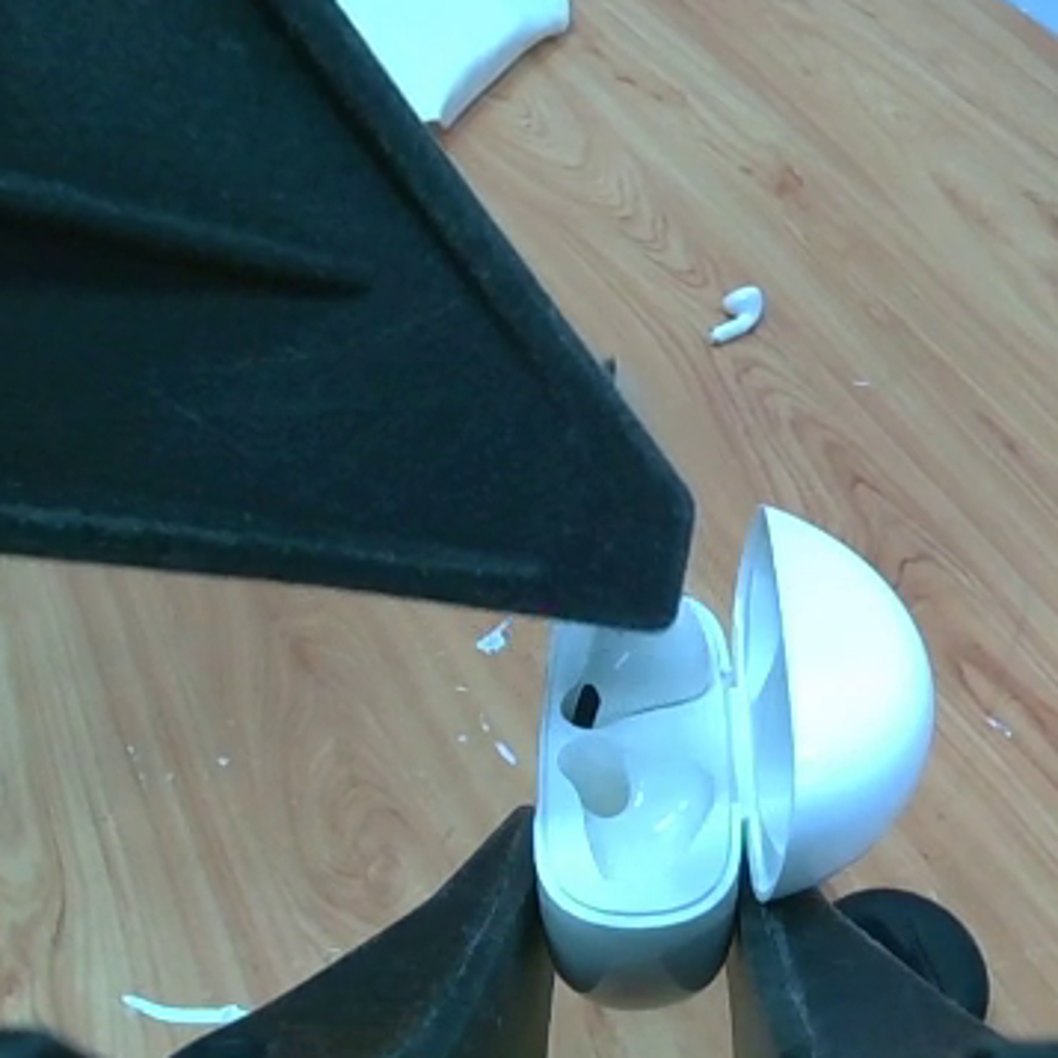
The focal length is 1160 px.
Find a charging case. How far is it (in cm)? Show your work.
Location: (697, 757)
Edges: (535, 859), (921, 644)
Size in pixels = sqrt((921 - 535)^2 + (859 - 644)^2) = 442 px
Real size ≈ 4.3 cm
Depth = focal length * real size / size in pixels = 1160 * 4.3 / 442 = 11.3 cm
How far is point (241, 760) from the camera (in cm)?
32.4
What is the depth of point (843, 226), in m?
0.521
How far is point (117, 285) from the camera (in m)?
0.081
